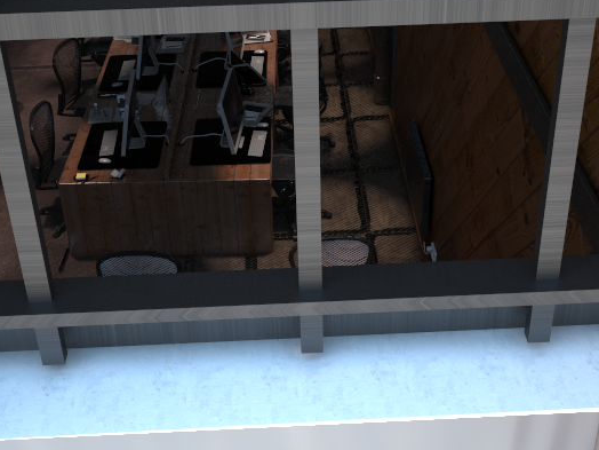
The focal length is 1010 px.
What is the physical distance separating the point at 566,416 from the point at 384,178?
21.0 ft

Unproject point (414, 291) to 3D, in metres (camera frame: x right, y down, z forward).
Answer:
(0.30, 0.17, 2.63)

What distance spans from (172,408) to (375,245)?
6217 millimetres

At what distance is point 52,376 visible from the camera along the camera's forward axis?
9.04 ft

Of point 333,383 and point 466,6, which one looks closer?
point 466,6

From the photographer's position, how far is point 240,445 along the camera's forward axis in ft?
11.2

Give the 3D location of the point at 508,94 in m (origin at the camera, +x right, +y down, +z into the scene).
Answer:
(1.12, -0.70, 5.45)

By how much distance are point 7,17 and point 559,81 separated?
125 centimetres

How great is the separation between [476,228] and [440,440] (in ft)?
10.5

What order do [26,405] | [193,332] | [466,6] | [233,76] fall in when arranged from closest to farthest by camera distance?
1. [466,6]
2. [26,405]
3. [193,332]
4. [233,76]

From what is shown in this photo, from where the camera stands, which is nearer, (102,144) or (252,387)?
(252,387)

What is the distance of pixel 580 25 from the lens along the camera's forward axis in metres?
2.27

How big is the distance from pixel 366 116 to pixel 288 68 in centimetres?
151

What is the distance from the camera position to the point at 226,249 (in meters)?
8.69

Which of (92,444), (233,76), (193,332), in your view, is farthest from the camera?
(233,76)

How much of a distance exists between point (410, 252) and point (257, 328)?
5.94 meters

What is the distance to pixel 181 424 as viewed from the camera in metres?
2.59

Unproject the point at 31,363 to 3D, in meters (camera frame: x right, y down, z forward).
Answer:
(-0.74, 0.38, 2.80)

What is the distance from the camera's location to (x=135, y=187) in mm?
8355

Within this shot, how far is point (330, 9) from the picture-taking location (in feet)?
7.21

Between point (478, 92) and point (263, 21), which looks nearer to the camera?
point (263, 21)

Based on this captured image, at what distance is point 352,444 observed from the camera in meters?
3.44

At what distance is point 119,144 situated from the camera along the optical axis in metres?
8.85
